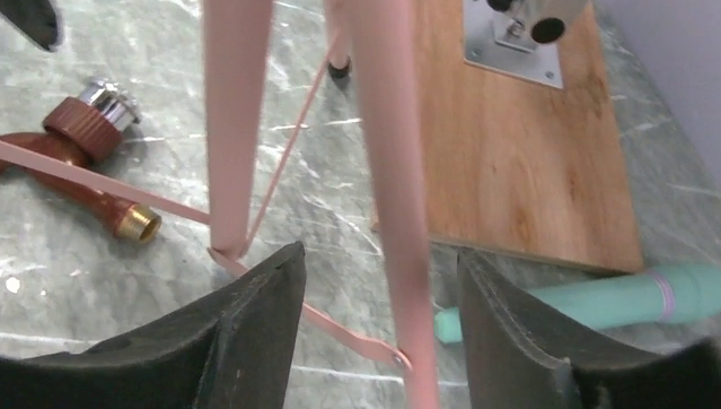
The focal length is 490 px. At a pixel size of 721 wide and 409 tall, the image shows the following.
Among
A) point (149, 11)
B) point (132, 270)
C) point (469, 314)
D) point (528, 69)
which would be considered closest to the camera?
point (469, 314)

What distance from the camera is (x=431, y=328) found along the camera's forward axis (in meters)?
0.157

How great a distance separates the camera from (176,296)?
0.293 meters

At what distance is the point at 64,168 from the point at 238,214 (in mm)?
125

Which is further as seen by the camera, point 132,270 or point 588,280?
point 588,280

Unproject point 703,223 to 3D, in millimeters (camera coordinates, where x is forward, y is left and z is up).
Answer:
(428, -318, -17)

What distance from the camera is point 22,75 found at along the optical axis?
13.09 inches

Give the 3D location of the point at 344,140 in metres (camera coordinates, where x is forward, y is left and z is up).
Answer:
(0.372, 0.011, 0.048)

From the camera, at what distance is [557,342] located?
74 millimetres

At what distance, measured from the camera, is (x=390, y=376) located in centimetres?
30.1

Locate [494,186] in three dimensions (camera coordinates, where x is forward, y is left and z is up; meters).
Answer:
(0.370, -0.104, 0.014)

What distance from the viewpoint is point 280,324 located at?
0.117m

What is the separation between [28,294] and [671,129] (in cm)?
55.3

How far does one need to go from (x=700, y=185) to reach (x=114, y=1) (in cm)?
53.8

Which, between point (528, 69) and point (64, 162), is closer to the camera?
point (64, 162)

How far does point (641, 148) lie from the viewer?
0.452m

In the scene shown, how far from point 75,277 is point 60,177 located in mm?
57

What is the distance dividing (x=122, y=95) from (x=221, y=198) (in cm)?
13.7

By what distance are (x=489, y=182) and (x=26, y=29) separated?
0.300m

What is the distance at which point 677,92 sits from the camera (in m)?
0.488

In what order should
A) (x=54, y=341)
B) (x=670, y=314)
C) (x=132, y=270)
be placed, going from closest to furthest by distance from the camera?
(x=54, y=341) → (x=132, y=270) → (x=670, y=314)

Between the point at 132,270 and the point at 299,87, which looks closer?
the point at 132,270

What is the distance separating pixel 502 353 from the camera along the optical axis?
78mm
